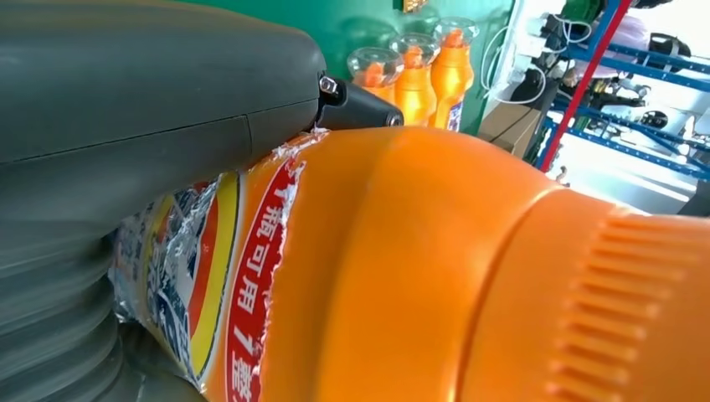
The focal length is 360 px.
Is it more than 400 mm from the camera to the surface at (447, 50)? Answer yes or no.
yes
